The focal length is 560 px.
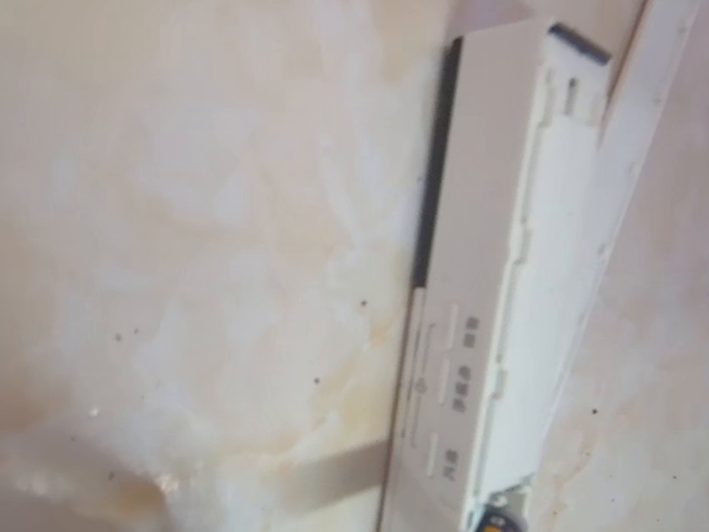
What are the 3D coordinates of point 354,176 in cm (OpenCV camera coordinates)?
(-0.1, -1.7, 11.9)

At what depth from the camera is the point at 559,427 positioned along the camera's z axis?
20.9cm

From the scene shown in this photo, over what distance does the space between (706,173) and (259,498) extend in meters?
0.240

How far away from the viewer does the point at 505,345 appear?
124 millimetres

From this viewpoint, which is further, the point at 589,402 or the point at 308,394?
the point at 589,402

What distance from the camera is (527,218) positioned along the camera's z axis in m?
0.123

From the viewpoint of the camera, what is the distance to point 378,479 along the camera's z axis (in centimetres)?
13.8

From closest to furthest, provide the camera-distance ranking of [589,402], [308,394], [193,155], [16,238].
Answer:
[16,238], [193,155], [308,394], [589,402]

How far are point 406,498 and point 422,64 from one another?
0.091m

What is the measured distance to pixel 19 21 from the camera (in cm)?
6.9

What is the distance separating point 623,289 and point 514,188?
12.8 centimetres

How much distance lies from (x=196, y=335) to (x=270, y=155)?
0.033 m

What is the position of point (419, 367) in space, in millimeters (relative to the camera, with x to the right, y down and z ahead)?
(13, 22, 133)

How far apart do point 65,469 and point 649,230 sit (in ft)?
0.730

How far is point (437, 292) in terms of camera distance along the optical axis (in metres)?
0.132

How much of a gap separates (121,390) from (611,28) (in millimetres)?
175

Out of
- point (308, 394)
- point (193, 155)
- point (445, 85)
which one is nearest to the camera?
point (193, 155)

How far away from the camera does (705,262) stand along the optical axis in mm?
291

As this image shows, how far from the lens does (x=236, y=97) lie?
96mm

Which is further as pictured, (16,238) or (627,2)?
(627,2)

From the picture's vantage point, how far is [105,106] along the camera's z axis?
0.078 meters

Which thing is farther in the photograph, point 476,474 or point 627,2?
point 627,2

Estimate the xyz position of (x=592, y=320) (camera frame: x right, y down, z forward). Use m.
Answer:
(0.077, 0.019, 0.215)
